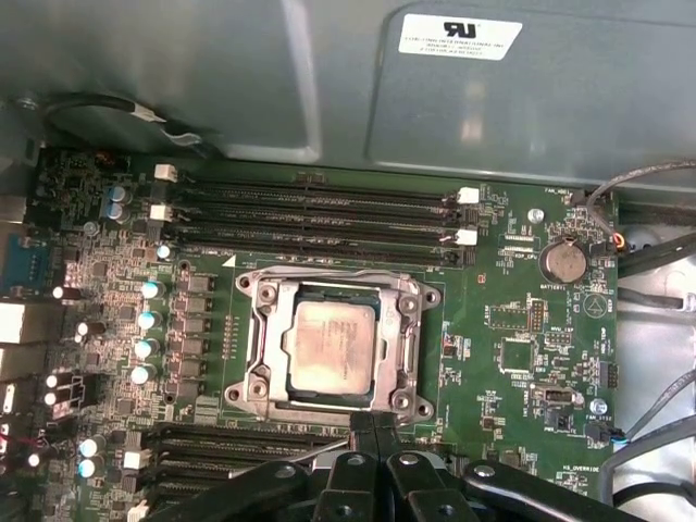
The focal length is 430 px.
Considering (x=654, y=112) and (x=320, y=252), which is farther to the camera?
(x=320, y=252)

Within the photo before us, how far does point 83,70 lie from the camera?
15.3cm

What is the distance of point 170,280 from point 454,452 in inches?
6.50

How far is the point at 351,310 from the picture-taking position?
0.687 ft

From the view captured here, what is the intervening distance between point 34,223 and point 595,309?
279mm

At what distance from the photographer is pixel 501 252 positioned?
22.1cm

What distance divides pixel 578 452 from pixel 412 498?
0.166 meters

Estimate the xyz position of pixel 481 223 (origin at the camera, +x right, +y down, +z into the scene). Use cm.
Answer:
(7.0, -2.2, 22.3)

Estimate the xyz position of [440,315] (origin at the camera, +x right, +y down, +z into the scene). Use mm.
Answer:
(48, 25, 218)

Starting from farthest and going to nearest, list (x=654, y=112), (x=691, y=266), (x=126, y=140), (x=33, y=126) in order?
(x=691, y=266) → (x=126, y=140) → (x=33, y=126) → (x=654, y=112)

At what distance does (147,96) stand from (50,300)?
0.115 meters

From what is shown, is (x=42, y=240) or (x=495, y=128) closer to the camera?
(x=495, y=128)

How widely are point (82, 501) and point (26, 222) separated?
0.137 m

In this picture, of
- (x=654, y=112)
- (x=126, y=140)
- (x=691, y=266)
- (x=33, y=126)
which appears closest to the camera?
(x=654, y=112)

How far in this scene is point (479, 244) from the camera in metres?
0.221

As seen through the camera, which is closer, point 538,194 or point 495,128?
point 495,128

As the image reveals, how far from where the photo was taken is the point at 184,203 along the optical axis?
216mm

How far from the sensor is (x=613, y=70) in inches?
4.94

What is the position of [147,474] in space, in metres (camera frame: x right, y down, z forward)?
(-0.091, 0.095, 0.195)

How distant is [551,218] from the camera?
223mm

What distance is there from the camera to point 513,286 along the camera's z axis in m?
0.220

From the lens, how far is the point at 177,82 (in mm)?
158

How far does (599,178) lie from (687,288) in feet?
0.287
